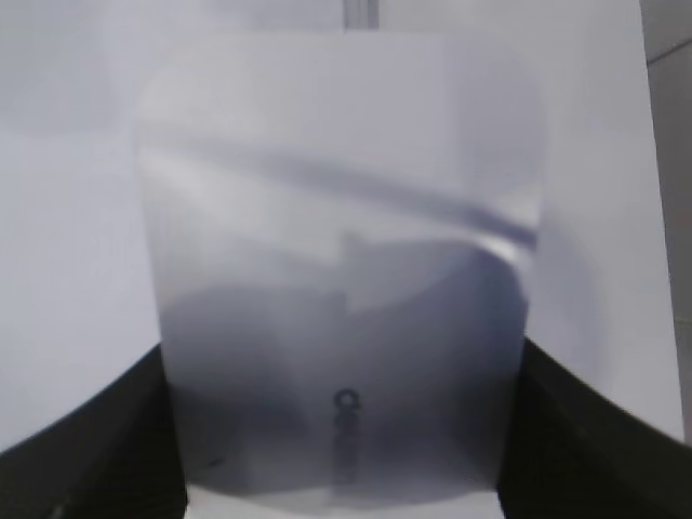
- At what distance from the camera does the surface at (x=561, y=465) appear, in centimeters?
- 7.9 centimeters
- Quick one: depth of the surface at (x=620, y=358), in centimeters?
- 40.4 centimeters
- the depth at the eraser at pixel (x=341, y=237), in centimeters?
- 8.5 centimeters
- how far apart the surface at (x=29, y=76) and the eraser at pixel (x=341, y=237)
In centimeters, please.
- 33.0 centimeters
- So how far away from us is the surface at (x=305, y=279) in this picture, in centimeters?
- 8.7 centimeters
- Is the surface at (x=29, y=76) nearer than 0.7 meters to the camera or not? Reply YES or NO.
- YES
